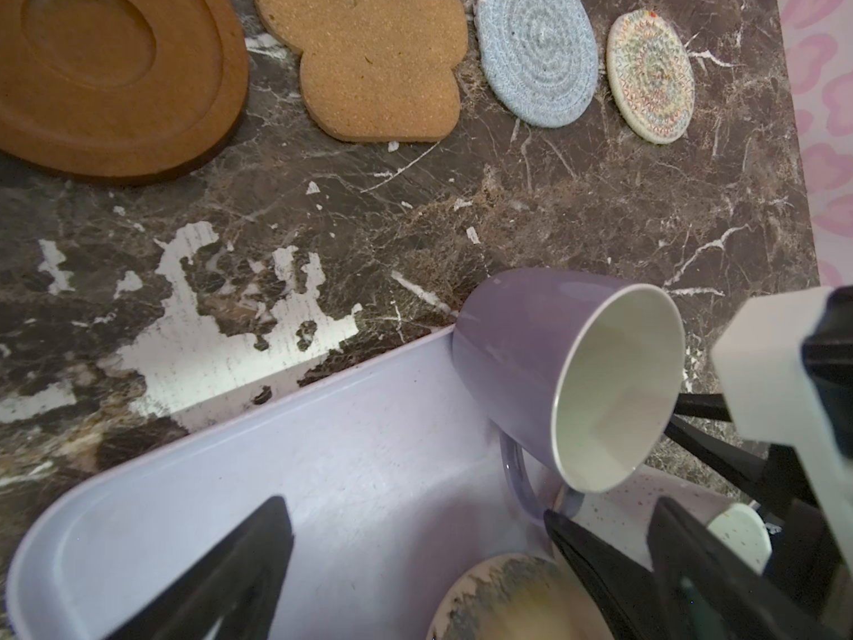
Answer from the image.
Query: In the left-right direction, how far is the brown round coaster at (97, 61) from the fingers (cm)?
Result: left 14.8 cm
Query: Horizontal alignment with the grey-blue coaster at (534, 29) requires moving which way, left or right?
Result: right
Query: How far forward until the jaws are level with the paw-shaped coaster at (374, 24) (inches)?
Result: 7.4 in
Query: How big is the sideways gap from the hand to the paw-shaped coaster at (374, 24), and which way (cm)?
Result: left 4.8 cm
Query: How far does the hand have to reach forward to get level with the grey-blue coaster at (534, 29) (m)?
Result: 0.249 m
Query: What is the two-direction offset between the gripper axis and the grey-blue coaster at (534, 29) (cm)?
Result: right 5.1 cm; up 12.9 cm
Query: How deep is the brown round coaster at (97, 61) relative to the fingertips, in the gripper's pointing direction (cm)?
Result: 11.8 cm
